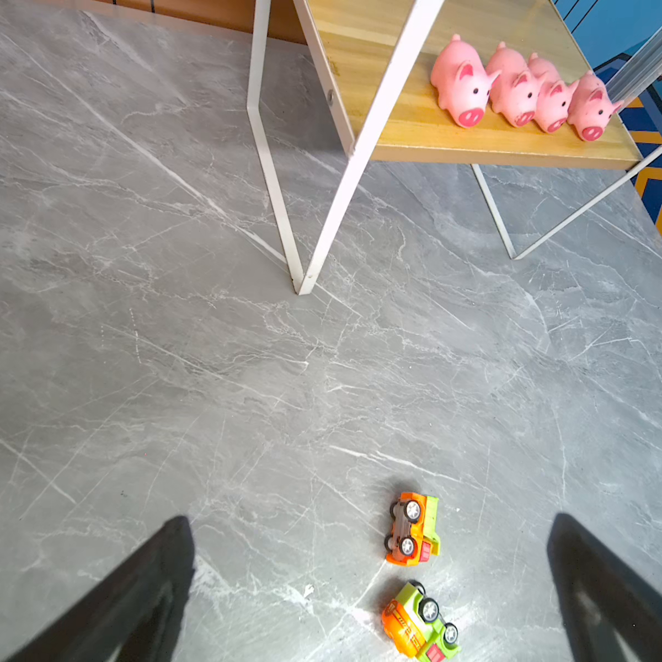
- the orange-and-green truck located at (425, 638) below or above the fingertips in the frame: Below.
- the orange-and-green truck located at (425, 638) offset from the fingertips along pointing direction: 7.5 centimetres.
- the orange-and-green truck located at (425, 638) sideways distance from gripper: 3.5 centimetres to the right.
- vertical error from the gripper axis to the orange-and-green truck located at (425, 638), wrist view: 20.8 centimetres down.
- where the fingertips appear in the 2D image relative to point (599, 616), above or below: Above.
